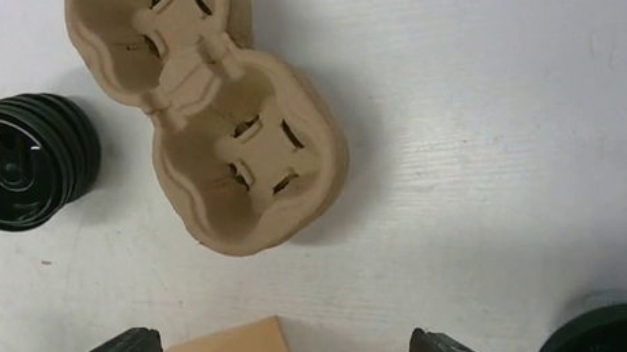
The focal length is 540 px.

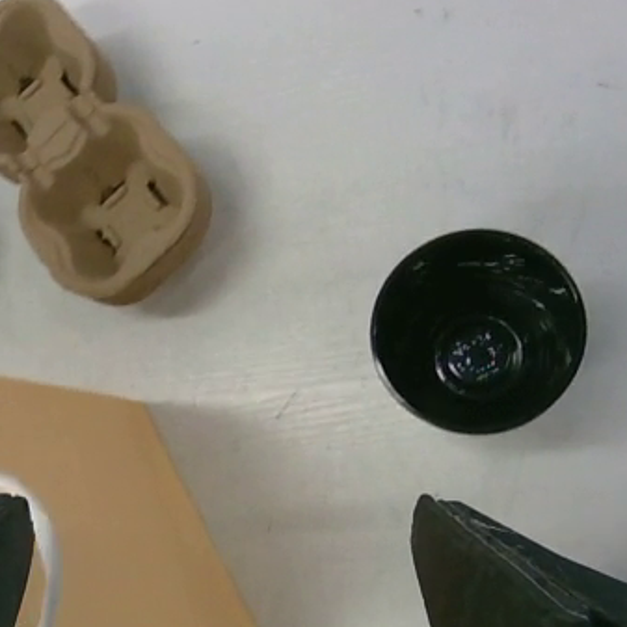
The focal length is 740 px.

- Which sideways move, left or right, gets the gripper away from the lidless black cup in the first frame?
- Right
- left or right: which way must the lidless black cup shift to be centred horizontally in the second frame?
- Left
